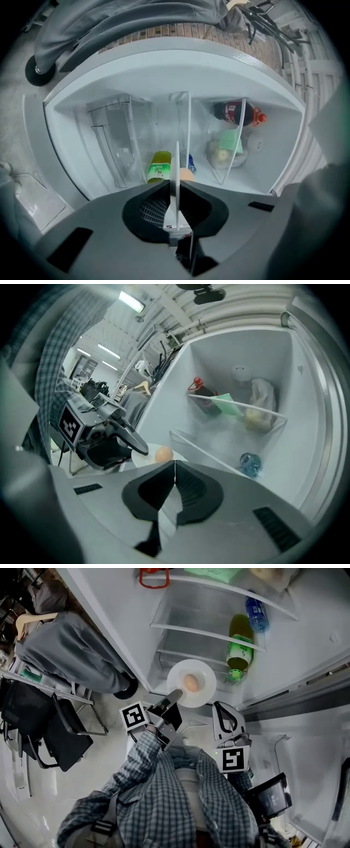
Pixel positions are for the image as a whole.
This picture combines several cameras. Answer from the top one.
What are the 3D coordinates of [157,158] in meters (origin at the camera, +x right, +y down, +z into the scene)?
(-0.089, 0.099, 0.445)

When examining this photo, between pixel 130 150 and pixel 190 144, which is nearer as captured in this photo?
pixel 130 150

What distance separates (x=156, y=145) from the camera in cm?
55.2

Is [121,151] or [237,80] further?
[121,151]

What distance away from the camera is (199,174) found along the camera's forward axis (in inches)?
17.31

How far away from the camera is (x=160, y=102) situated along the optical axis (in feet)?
1.49

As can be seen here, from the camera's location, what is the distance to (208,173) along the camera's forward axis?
439 mm

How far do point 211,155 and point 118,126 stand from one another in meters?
0.51

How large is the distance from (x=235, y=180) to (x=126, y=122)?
56.2 cm

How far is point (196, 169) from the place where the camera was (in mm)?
482

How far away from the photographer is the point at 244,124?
261 mm

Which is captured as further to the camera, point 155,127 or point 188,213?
point 155,127

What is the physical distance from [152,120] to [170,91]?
1.054ft

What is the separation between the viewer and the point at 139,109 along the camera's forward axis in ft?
1.01

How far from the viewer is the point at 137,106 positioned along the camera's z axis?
28.1 cm

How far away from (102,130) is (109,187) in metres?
0.23

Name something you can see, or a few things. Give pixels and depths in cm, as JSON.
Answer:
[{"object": "red-capped dark bottle", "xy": [238, 113], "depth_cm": 25.6}]

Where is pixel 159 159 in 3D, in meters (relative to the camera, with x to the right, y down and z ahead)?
(-0.076, 0.101, 0.439)
